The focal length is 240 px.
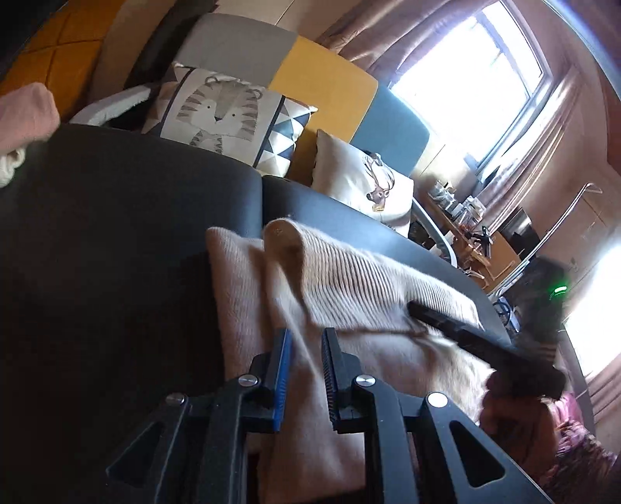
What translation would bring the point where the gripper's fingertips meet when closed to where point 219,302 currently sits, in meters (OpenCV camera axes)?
(-0.053, -0.015, 0.009)

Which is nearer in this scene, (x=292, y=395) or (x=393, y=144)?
(x=292, y=395)

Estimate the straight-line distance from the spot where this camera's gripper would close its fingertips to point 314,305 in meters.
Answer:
0.03

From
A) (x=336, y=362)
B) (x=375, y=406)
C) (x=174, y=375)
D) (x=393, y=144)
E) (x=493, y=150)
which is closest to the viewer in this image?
(x=375, y=406)

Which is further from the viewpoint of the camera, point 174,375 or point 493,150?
point 493,150

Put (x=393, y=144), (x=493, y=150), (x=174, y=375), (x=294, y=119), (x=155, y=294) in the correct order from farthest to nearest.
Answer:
1. (x=493, y=150)
2. (x=393, y=144)
3. (x=294, y=119)
4. (x=155, y=294)
5. (x=174, y=375)

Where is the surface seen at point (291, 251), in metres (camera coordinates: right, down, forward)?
(-0.011, -0.014, 0.177)

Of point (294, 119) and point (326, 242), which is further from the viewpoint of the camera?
point (294, 119)

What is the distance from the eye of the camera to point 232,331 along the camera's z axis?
12.7cm

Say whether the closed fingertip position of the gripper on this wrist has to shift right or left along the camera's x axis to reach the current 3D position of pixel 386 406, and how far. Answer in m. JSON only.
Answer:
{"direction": "right", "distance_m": 0.025}

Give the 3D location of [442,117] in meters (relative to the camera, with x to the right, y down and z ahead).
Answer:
(0.841, -0.946, 1.073)

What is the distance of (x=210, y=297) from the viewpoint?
0.17 meters

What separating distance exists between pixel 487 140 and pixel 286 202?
6.198ft

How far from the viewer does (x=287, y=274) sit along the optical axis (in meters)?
0.17

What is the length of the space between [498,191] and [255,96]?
68.12 inches

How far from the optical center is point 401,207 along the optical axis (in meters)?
0.90

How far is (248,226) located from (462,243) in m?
1.25

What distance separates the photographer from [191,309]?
0.524ft

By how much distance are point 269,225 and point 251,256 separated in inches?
1.29

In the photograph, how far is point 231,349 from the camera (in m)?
0.12

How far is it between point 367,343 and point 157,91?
85.3cm

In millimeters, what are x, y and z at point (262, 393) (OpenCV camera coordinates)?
(-15, 42, 72)

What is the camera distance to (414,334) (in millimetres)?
194

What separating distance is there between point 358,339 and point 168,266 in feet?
0.52

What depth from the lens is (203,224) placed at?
218mm

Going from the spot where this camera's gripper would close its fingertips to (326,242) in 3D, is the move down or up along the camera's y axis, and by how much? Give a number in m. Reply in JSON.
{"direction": "up", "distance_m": 0.057}

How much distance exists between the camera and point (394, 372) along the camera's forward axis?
15.4cm
